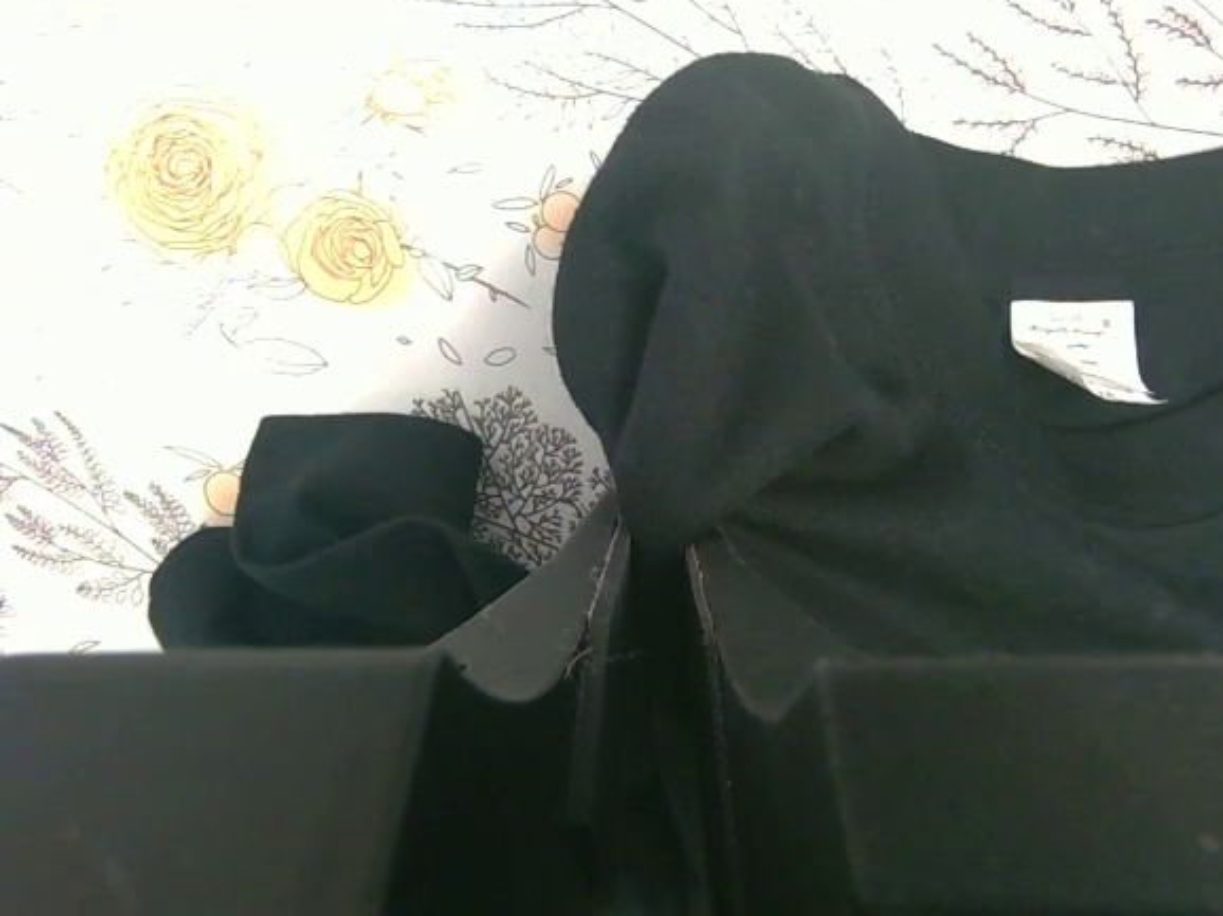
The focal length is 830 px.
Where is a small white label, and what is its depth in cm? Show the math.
Location: (1084, 343)
Endpoints: (1086, 303), (1086, 390)
Apparent size = 390 - 303 = 87 px
Physical size ≈ 2.1 cm
Distance = focal length · physical size / apparent size = 830 · 2.1 / 87 = 20.0 cm
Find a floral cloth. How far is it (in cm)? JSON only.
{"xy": [307, 134], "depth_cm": 19.5}
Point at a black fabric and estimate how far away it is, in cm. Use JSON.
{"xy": [345, 572], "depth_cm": 15.3}
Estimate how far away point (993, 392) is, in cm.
19.3
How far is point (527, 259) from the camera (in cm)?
19.8
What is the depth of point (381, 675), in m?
0.03
